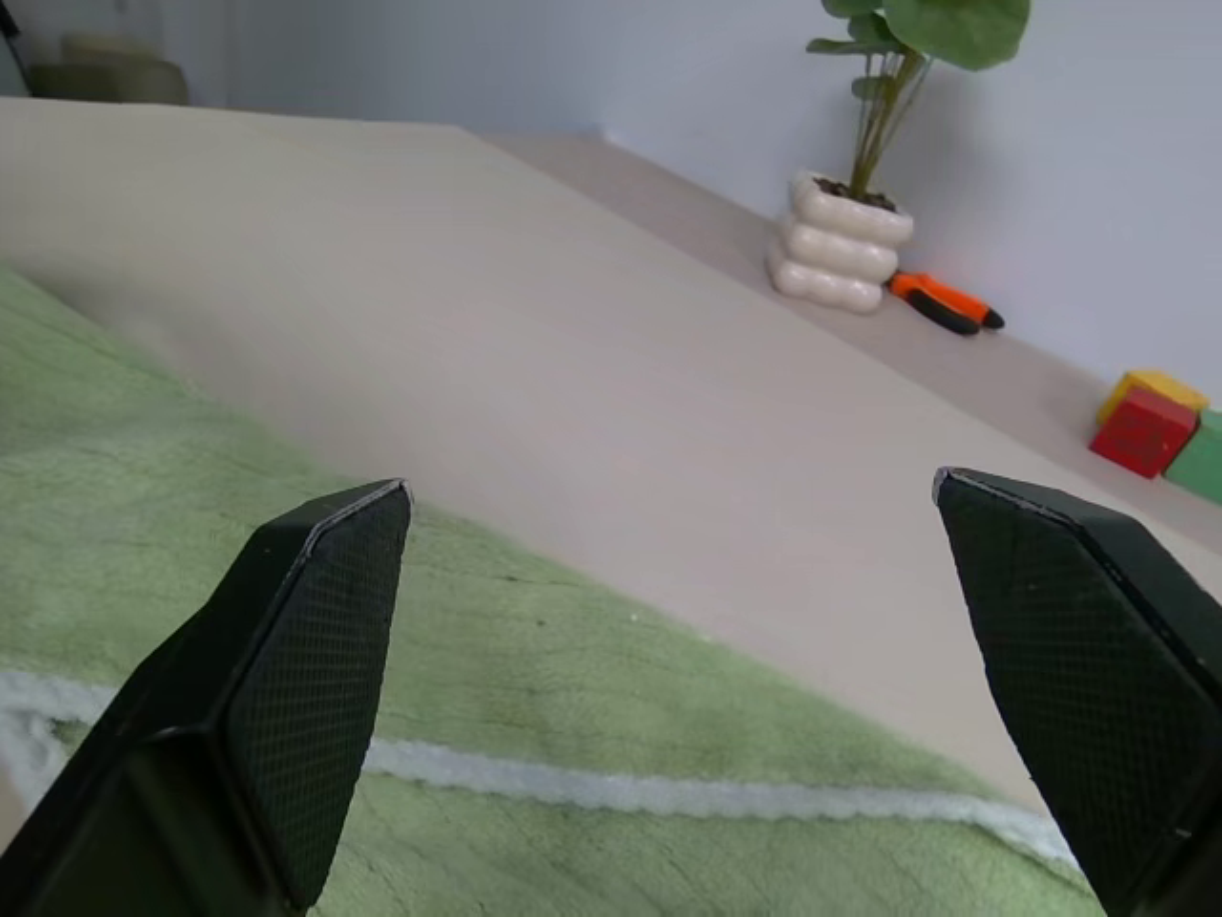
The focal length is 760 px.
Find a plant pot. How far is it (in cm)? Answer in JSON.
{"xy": [833, 253], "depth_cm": 55.9}
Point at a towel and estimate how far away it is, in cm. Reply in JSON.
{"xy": [579, 755], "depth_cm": 19.7}
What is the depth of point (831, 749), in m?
0.222
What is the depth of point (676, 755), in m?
0.206
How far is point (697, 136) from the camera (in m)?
0.788
